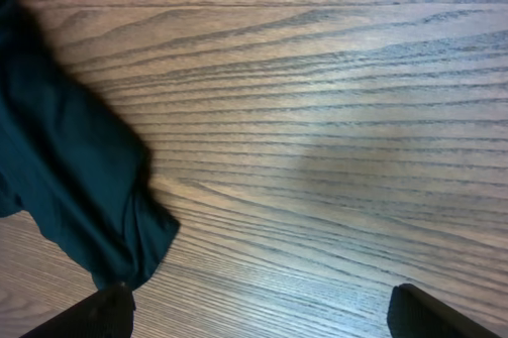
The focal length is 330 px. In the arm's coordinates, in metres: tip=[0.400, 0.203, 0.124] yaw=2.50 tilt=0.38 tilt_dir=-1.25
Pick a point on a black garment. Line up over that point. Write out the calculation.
Black garment: at (31, 134)
Spot straight below the gripper: (322, 192)
Error right in the image ≈ -0.217 m
Error up in the image ≈ 0.033 m
Image right, in the arm's axes = (cos(yaw), sin(yaw)) = (cos(2.50), sin(2.50)) = (-0.801, 0.598)
Image up, in the arm's axes = (-sin(yaw), cos(yaw)) = (-0.598, -0.801)
Move = error right × image right + error up × image up = -0.217 × (-0.801, 0.598) + 0.033 × (-0.598, -0.801) = (0.154, -0.156) m
New position = tip + move = (0.400, 0.203) + (0.154, -0.156) = (0.554, 0.047) m
Length of the move = √(0.154² + (-0.156)²) = 0.219 m
Lined up before moving (within 0.02 m)? 0.219 ≥ 0.02, so no
